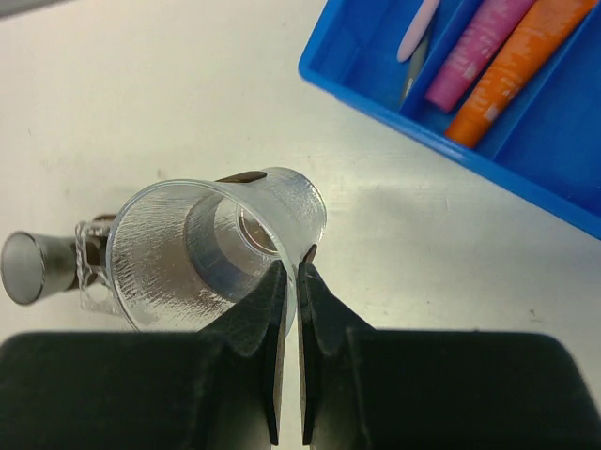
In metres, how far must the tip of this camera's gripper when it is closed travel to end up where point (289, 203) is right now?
0.040

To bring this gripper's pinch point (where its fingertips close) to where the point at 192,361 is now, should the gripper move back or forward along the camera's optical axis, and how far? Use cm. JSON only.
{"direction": "back", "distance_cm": 11.7}

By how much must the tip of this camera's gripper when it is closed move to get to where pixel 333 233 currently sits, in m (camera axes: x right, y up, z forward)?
(0.040, 0.008, 0.246)

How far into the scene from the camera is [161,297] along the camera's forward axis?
0.557 ft

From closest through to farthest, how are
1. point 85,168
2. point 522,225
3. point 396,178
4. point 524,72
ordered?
point 524,72, point 522,225, point 396,178, point 85,168

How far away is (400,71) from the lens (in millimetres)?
357

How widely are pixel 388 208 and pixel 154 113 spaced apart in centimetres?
33.2

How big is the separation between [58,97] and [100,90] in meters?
0.094

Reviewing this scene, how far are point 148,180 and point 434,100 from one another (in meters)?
0.371

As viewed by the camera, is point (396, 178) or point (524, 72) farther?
point (396, 178)

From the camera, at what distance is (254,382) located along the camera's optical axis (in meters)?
0.050

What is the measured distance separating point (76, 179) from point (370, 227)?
0.456 m

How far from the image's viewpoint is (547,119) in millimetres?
309

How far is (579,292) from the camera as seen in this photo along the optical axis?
30.9 centimetres

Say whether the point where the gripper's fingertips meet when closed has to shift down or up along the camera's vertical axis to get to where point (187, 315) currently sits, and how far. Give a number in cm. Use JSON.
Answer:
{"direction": "down", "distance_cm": 2.5}

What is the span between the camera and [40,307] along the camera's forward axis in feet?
2.016

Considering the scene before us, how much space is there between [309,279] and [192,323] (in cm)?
8.2

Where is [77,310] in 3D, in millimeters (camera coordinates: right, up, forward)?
(-348, -137, 576)

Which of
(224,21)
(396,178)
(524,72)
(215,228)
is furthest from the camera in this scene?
(224,21)

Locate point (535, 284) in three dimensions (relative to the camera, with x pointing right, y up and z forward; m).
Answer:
(0.208, -0.054, 0.322)

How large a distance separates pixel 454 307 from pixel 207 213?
0.875ft

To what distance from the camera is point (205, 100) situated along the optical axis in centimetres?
45.5

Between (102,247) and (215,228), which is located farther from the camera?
(102,247)

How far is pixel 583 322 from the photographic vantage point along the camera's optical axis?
309mm

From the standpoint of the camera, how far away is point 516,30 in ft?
0.987

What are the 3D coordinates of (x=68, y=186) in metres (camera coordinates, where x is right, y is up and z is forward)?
(-0.358, 0.058, 0.569)

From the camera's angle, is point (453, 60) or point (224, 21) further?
point (224, 21)
